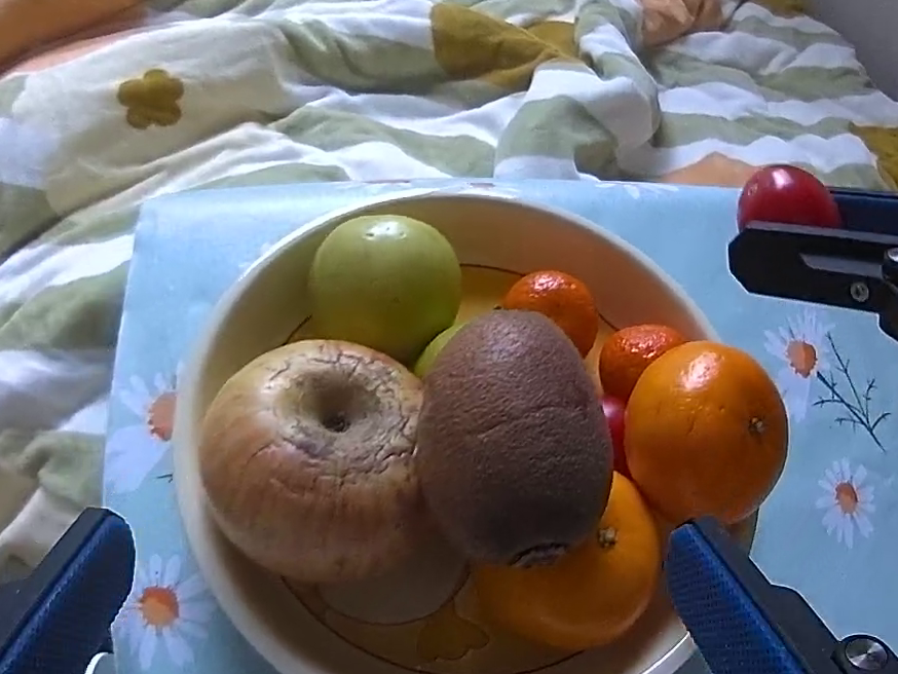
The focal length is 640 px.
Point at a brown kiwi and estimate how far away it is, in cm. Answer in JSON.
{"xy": [512, 454], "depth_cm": 13.9}
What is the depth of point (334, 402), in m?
0.17
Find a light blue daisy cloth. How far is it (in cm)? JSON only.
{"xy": [895, 538], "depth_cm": 21.9}
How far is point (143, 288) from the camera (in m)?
0.26
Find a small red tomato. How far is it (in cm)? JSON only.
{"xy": [786, 195], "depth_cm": 14.2}
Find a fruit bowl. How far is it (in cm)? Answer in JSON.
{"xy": [398, 649], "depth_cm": 18.6}
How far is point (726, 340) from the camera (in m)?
0.27
